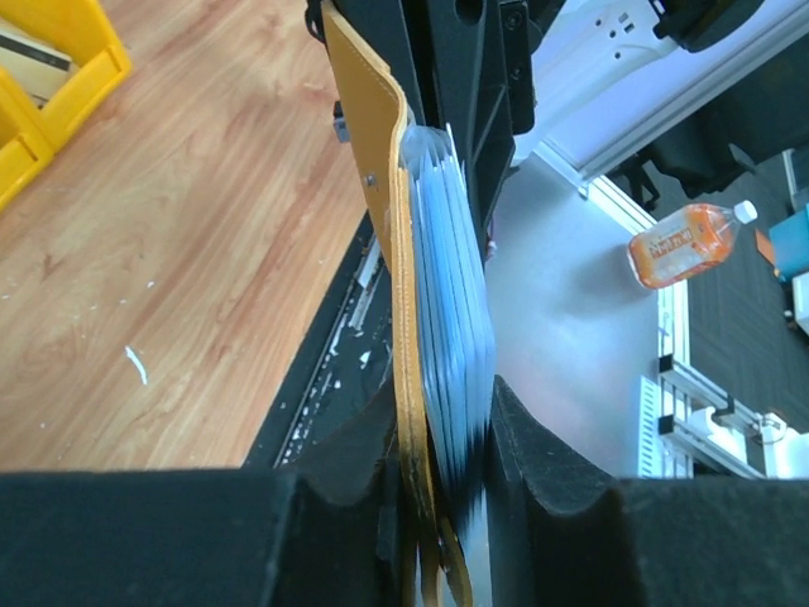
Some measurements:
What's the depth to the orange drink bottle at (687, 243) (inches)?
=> 33.5 in
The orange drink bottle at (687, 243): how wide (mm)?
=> 104 mm
